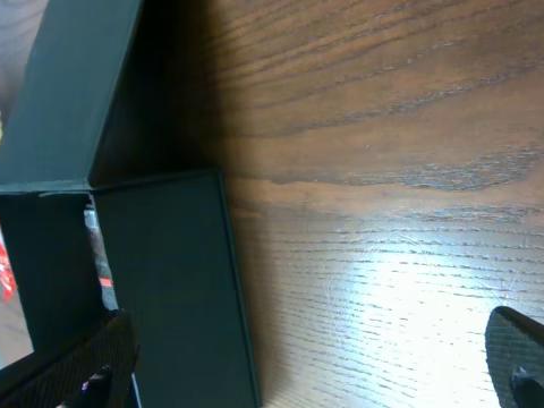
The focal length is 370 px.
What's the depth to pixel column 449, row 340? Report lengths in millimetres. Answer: Around 159 millimetres.
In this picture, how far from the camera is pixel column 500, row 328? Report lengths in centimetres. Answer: Close to 8.4 centimetres.
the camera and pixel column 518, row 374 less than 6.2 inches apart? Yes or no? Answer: Yes
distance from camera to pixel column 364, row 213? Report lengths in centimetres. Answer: The camera is 17.6 centimetres from pixel column 364, row 213.
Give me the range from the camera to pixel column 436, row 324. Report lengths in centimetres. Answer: Pixel column 436, row 324 sits about 16.2 centimetres away.
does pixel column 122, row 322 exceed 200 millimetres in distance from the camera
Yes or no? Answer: No
